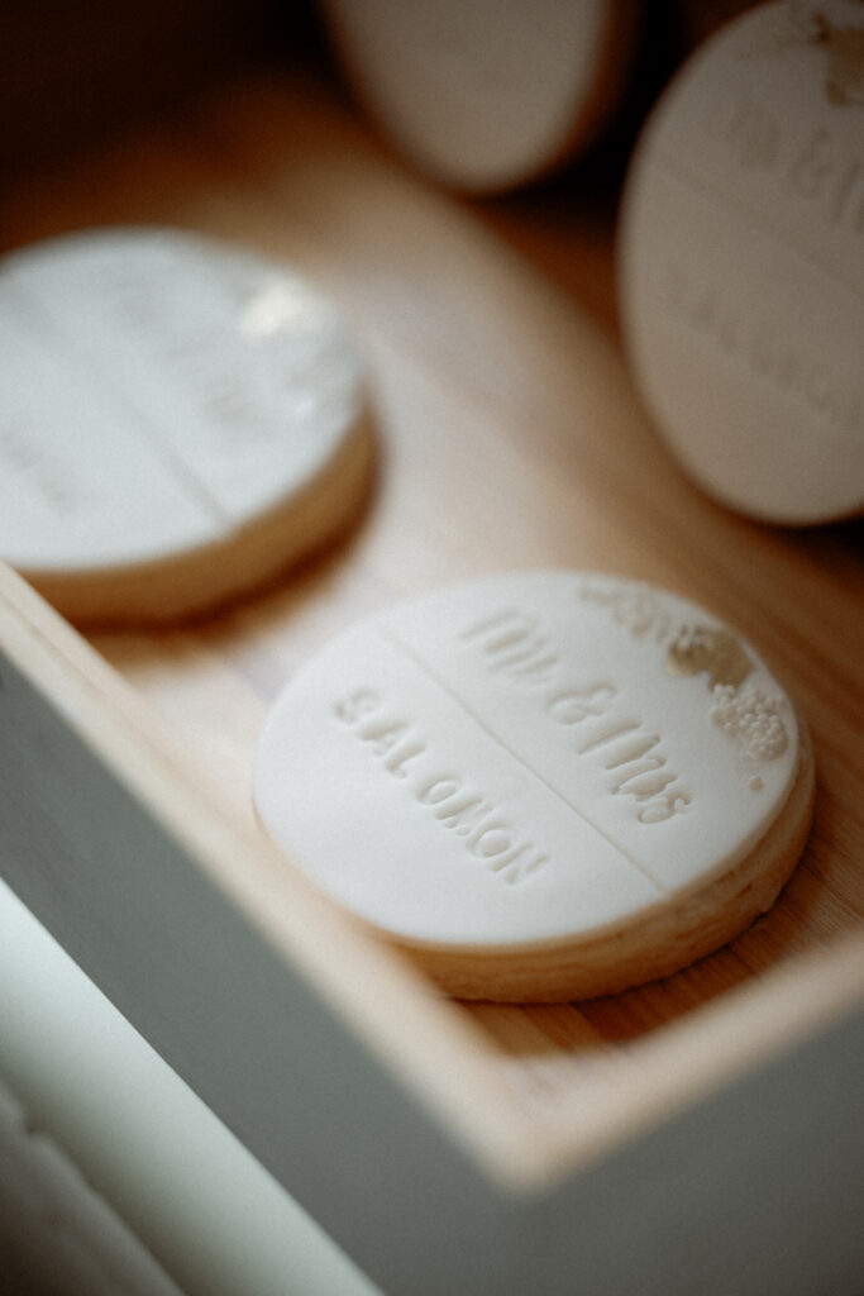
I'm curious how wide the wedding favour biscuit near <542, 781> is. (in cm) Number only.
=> 6.4
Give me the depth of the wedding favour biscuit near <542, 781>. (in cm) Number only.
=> 23.5
